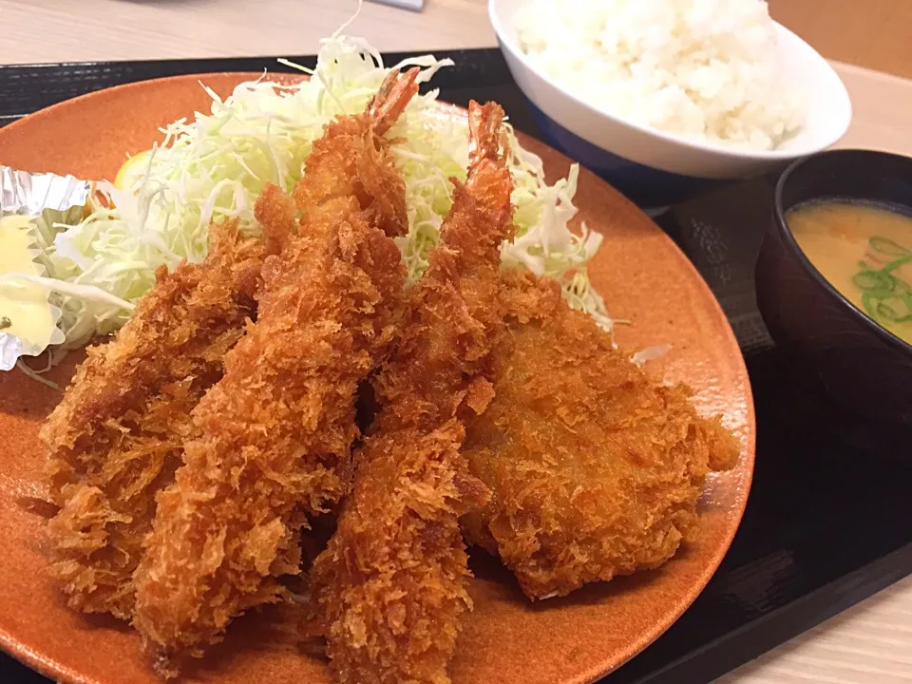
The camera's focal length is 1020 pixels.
- Planning a pinch grasp on the fried shrimp near (281, 391): how wide is it?
Options: 3.3 centimetres | 1.7 centimetres | 12.4 centimetres | 6.4 centimetres
- 3.3 centimetres
- What's the end-to-end length of the fried shrimp near (281, 391)?
Options: 31.0 centimetres | 15.9 centimetres
- 15.9 centimetres
- please estimate depth for the shredded cabbage
Options: 32.3 centimetres | 9.0 centimetres | 17.1 centimetres | 61.3 centimetres
- 32.3 centimetres
- How long is the shredded cabbage from one end to the other?
Options: 16.8 centimetres | 31.7 centimetres | 4.7 centimetres | 8.9 centimetres
- 16.8 centimetres
- Estimate, in the real 3D scene, the distance from the fried shrimp near (281, 391) to the shredded cabbage near (280, 153).
Options: 10.4 centimetres | 5.3 centimetres
- 10.4 centimetres
